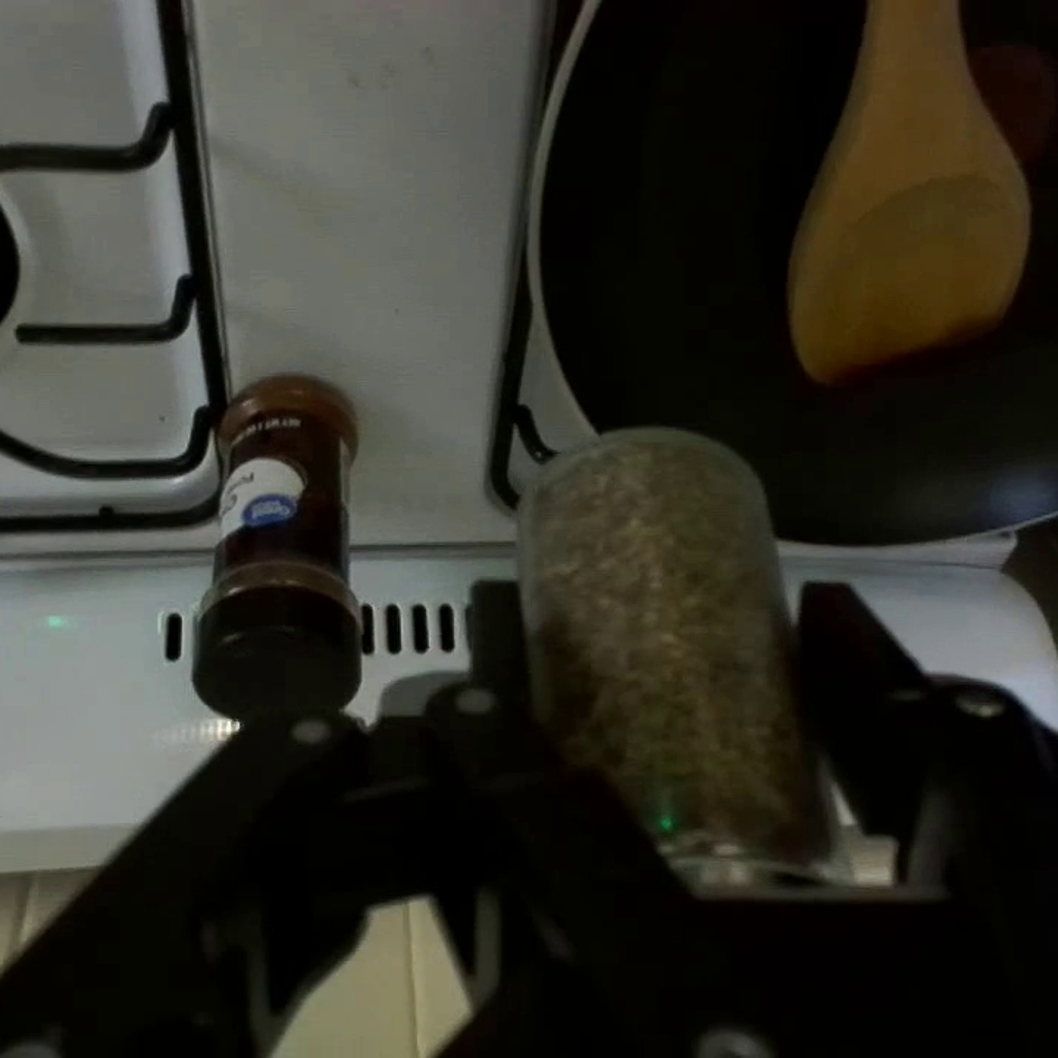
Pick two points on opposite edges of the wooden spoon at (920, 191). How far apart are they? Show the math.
Actual size ≈ 6.2 cm
Endpoints: (811, 191), (1027, 191)
Size in the image = 1027 - 811 = 216 px
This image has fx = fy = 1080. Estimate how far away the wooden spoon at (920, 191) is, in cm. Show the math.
Depth = focal length · actual size / size in the image = 1080 · 6.2 / 216 = 31.0 cm
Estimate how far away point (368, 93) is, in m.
0.311
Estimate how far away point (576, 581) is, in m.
0.158
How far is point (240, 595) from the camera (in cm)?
31.6
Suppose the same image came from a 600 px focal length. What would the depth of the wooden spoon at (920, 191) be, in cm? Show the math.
Depth = focal length · actual size / size in the image = 600 · 6.2 / 216 = 17.2 cm
